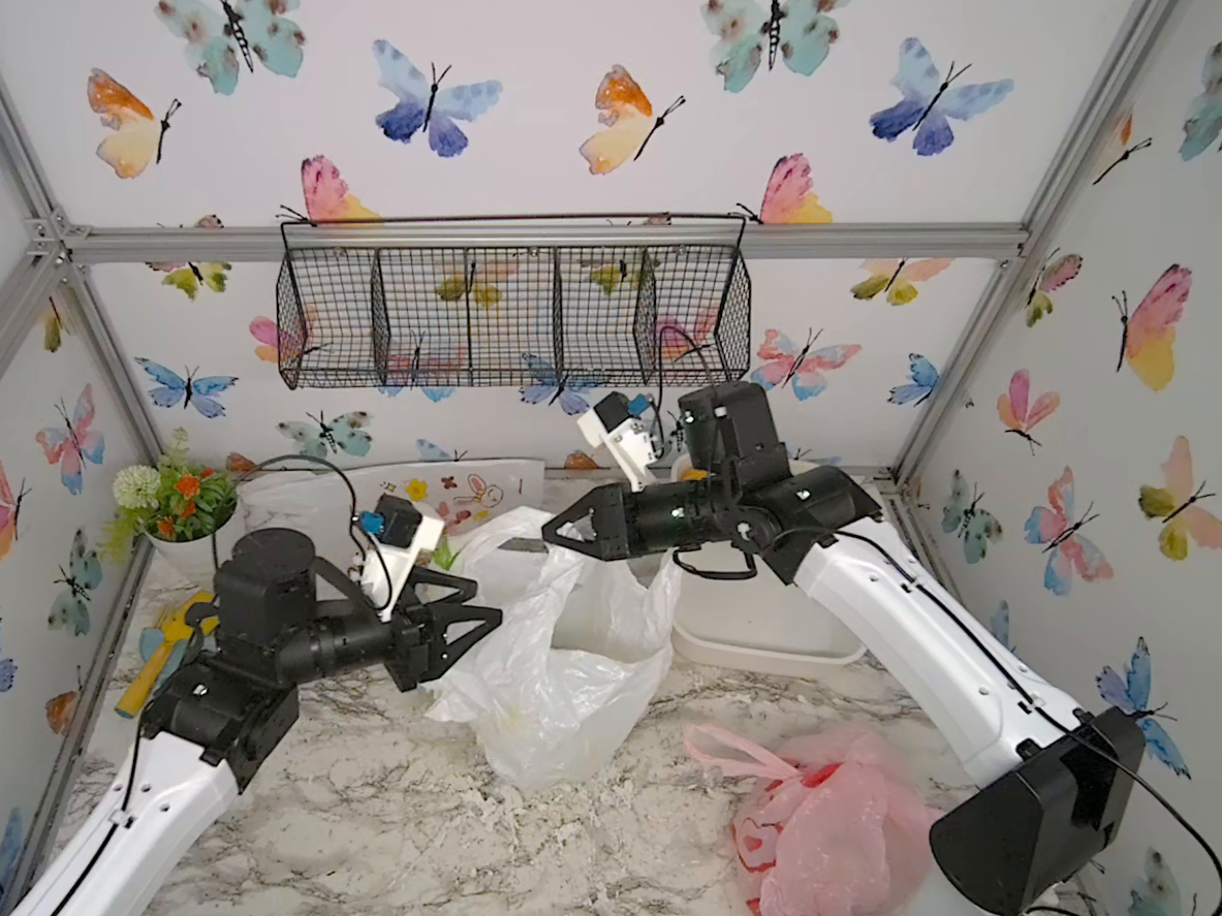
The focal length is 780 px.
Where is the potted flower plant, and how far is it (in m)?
(184, 510), 0.991 m
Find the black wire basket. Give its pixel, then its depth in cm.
(385, 301), 99.8 cm
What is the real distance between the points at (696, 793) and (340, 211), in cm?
81.7
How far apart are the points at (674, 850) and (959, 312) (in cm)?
79.2
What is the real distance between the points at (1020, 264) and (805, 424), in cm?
32.5
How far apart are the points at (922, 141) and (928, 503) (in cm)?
55.7
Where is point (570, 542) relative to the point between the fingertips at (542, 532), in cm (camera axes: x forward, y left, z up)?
-2.8, -2.4, -1.0
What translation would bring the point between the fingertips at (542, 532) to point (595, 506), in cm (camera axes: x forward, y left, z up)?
-4.8, -4.4, 2.2
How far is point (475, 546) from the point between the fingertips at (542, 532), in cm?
7.1
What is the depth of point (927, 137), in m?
0.885
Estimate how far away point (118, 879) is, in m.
0.444
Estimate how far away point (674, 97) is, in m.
0.852
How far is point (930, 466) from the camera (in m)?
1.214
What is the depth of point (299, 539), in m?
0.561
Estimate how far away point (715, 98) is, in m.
0.847
